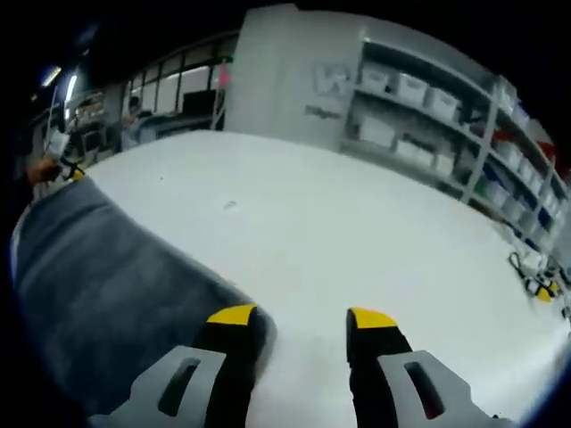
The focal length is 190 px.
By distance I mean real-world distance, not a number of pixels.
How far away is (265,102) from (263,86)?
237mm

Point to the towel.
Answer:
(98, 267)

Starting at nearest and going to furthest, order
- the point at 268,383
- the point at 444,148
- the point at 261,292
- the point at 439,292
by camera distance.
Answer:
the point at 268,383, the point at 261,292, the point at 439,292, the point at 444,148

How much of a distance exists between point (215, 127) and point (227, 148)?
228.2cm

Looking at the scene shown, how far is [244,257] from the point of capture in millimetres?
195

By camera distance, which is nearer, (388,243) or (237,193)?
(388,243)

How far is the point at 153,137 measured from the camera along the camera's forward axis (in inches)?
59.83

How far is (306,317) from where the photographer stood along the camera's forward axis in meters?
0.15

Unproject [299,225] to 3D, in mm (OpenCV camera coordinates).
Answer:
(2, 3, 263)

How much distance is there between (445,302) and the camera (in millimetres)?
171

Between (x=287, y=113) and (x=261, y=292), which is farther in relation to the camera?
(x=287, y=113)

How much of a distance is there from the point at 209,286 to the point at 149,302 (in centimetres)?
6.0

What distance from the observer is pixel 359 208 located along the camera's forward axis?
34.0 centimetres

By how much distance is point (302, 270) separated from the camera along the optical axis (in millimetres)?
194

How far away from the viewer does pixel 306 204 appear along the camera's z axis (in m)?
0.32

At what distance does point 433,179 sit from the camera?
6.422 feet

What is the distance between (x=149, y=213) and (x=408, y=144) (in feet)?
7.17

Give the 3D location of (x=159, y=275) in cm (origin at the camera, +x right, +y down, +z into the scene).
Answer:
(-13.1, 5.0, 13.9)
